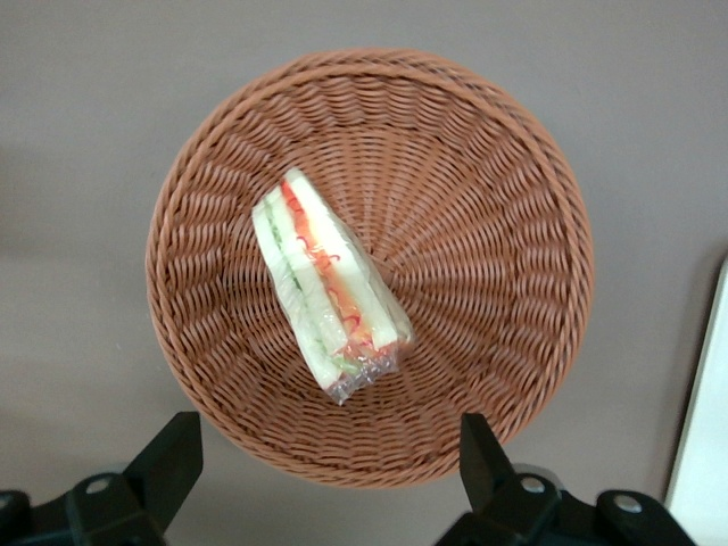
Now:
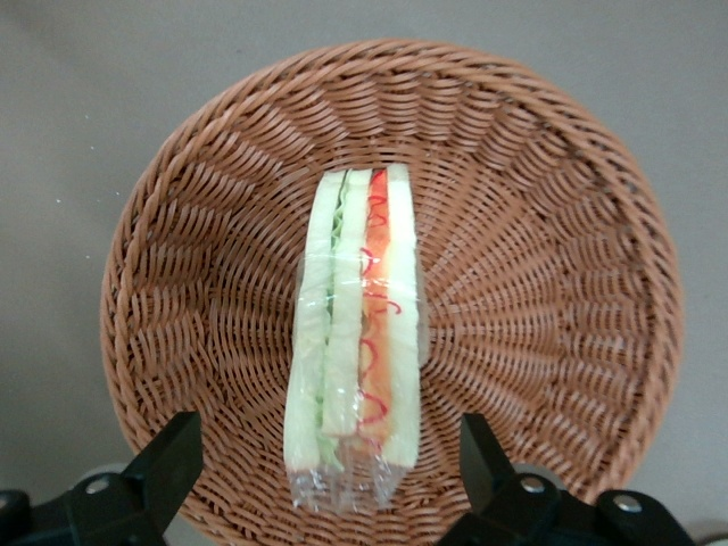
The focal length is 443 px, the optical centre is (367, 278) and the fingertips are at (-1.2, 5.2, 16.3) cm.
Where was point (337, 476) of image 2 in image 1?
[355, 373]
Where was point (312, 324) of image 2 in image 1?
[291, 302]
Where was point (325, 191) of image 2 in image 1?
[258, 219]
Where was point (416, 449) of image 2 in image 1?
[392, 328]
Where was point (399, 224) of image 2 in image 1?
[311, 206]
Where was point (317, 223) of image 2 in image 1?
[264, 241]
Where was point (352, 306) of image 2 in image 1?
[310, 275]
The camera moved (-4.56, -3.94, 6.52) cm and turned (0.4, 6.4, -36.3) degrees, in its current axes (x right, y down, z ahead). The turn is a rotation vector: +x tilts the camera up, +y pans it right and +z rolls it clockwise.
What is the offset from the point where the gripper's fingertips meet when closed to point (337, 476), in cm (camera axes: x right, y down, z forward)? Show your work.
In image 1: (355, 373)
Lens distortion: small
With the camera's turn undone = (355, 373) rotated by (-0.4, -6.4, 36.3) degrees = (252, 336)
Parallax in y = 336 - 476 = -140 px
Pixels from centre = 336 - 278 = 58 px
Depth = (focal length * move down - pixels from centre * move ahead) / parallax = (443 * (-3.94) - 58 * 6.52) / (-140) = (-1745.42 - 378.16) / (-140) = -2123.58 / (-140) = 15.2 cm
Right of the camera = (x - centre x) * depth / focal length = (337 - 367) * 15.2 / 443 = -1.0 cm
Down from the camera = (y - centre y) * depth / focal length = (476 - 278) * 15.2 / 443 = 6.8 cm
Offset = (right, down, depth) - fingertips = (-1.0, 6.8, 15.2) - (-1.2, 5.2, 16.3) = (0.2, 1.6, -1.1) cm
Would closing now pinch that exact spot? maybe
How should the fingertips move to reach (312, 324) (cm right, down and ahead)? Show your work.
In image 1: (291, 302)
Lens distortion: small
With the camera's turn undone = (291, 302) rotated by (-0.4, -6.4, 36.3) degrees = (242, 239)
Parallax in y = 239 - 324 = -85 px
Pixels from centre = 239 - 278 = -39 px
Depth = (focal length * move down - pixels from centre * move ahead) / parallax = (443 * (-3.94) - (-39) * 6.52) / (-85) = (-1745.42 - (-254.28)) / (-85) = -1491.14 / (-85) = 17.5 cm
Right of the camera = (x - centre x) * depth / focal length = (312 - 367) * 17.5 / 443 = -2.2 cm
Down from the camera = (y - centre y) * depth / focal length = (324 - 278) * 17.5 / 443 = 1.8 cm
Offset = (right, down, depth) - fingertips = (-2.2, 1.8, 17.5) - (-1.2, 5.2, 16.3) = (-1.0, -3.4, 1.2) cm
Would closing now pinch that exact spot? no
